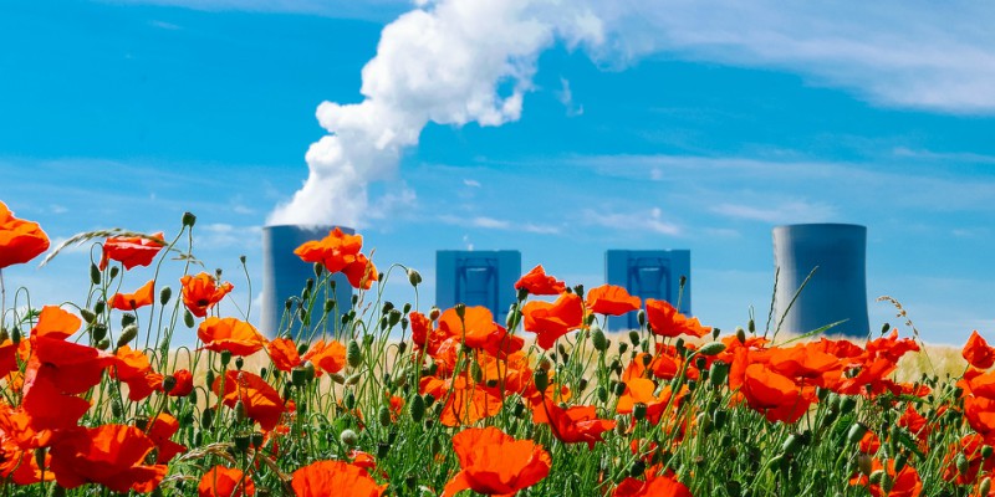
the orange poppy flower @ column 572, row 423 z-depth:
1.32 m
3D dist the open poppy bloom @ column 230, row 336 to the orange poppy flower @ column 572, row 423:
0.32 m
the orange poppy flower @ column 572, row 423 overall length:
0.07 m
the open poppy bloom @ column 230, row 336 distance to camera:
1.37 m
